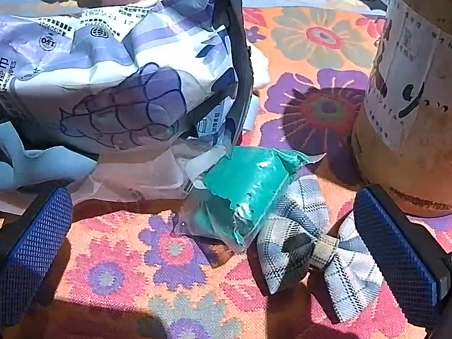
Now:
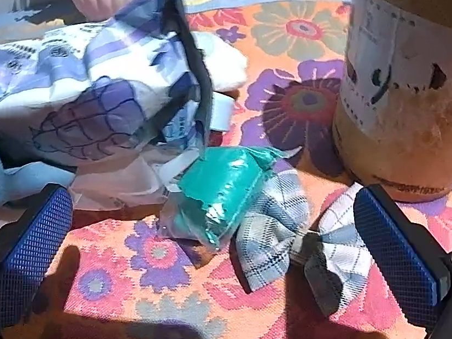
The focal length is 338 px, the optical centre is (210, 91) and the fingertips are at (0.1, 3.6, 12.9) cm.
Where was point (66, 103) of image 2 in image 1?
[108, 87]
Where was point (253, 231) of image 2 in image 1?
[275, 233]
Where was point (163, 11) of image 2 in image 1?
[215, 3]
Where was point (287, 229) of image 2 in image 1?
[308, 233]
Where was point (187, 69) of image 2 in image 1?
[231, 65]
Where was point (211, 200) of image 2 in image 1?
[239, 200]
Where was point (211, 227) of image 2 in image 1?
[238, 227]
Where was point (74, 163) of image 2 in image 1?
[97, 151]
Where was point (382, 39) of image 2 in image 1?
[419, 57]
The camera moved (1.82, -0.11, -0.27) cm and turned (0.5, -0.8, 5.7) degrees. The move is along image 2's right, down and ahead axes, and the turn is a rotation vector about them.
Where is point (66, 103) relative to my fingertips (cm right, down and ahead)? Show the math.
In image 1: (108, 87)
Lens distortion: too large to triangulate
Depth by eye ≈ 11.0 cm
Right of the camera ≈ -5.0 cm
Down from the camera ≈ 0.4 cm
From the fingertips = (right, down, depth) − fingertips = (-5.0, 0.4, 11.0) − (0.1, 3.6, 12.9) = (-5.1, -3.2, -1.9) cm
Would the fingertips close on that exact spot? no
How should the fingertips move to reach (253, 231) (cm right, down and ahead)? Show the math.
In image 1: (275, 233)
Lens distortion: too large to triangulate
Depth by eye ≈ 14.1 cm
Right of the camera ≈ 1.9 cm
Down from the camera ≈ 6.2 cm
From the fingertips = (right, down, depth) − fingertips = (1.9, 6.2, 14.1) − (0.1, 3.6, 12.9) = (1.8, 2.6, 1.2) cm
Would the fingertips close on that exact spot? no
